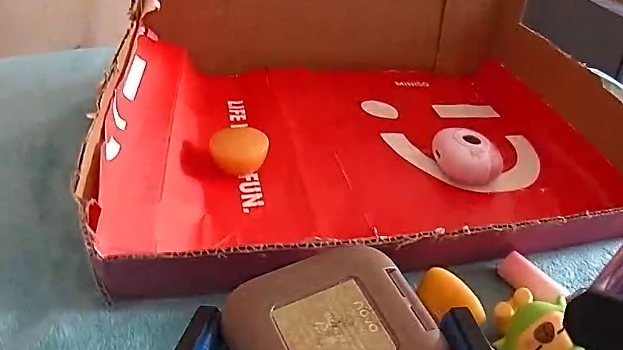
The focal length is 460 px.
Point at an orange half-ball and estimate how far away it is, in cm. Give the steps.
Location: (239, 150)
Edges: (209, 151), (268, 151)
Apparent span = 268 − 209 = 59 px
Physical span ≈ 3.7 cm
Distance = focal length × physical span / apparent span = 460 × 3.7 / 59 = 28.8 cm
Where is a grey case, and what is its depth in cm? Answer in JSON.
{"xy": [335, 345], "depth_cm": 10.2}
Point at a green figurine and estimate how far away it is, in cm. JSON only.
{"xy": [538, 336], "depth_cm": 18.2}
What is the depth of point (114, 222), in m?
0.208
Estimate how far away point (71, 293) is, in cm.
20.3
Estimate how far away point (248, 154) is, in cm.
28.5
